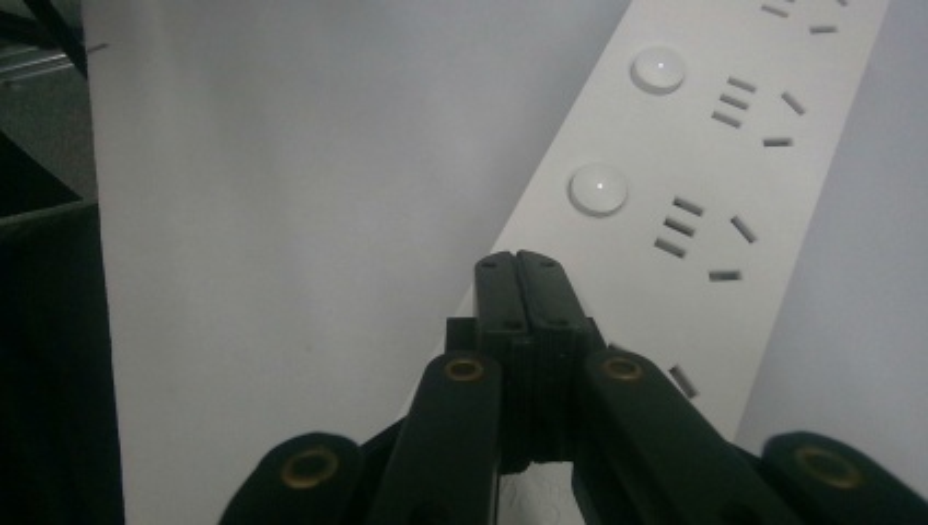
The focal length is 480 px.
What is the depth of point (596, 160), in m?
0.128
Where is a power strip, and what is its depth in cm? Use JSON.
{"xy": [668, 202], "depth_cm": 12.3}
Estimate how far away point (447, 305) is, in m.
0.148
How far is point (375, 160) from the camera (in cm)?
16.6
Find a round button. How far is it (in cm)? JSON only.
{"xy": [598, 191], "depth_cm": 12.3}
